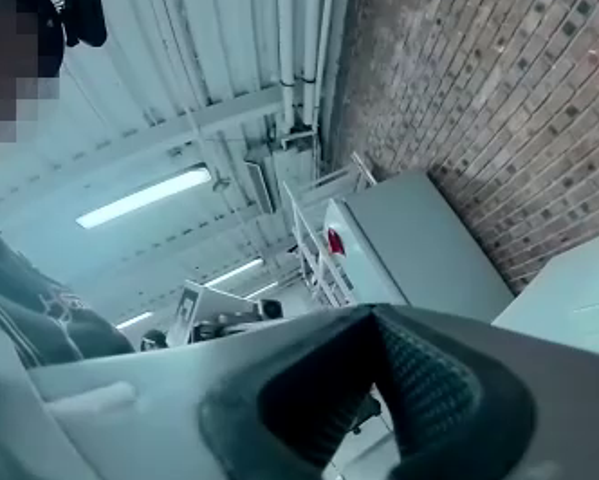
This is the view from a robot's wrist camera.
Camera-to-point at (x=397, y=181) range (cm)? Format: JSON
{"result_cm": 130.3}
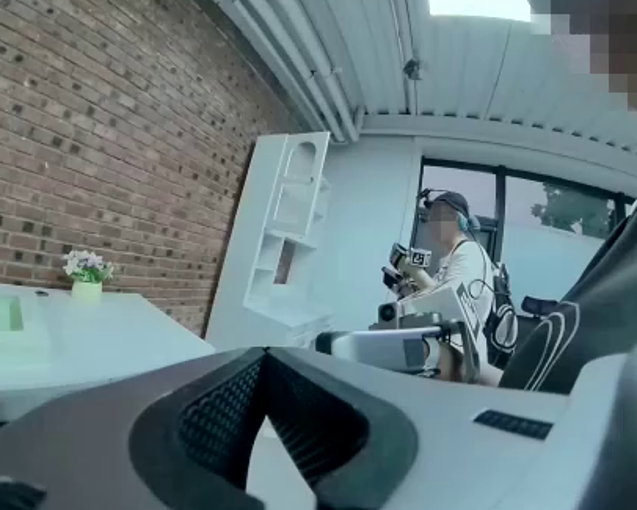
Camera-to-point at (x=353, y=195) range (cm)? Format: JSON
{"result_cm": 257.1}
